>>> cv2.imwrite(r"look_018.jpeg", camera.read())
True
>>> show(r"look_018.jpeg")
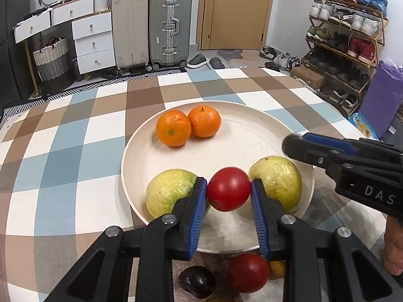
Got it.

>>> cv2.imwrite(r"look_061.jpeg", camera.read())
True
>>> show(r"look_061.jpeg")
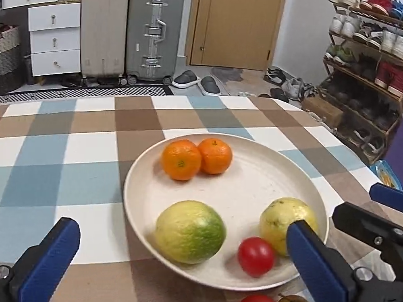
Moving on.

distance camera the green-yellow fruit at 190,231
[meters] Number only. 0.194
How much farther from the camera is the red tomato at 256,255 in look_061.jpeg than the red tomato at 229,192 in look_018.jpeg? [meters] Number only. 0.087
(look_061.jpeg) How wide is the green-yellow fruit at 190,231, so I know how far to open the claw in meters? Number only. 0.062
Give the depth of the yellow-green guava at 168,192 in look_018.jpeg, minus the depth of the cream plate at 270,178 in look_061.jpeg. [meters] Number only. -0.187
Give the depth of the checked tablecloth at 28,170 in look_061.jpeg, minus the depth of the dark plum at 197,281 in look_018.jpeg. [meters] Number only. 0.175
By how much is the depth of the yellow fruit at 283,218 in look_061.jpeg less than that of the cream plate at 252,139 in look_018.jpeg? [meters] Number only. 0.077
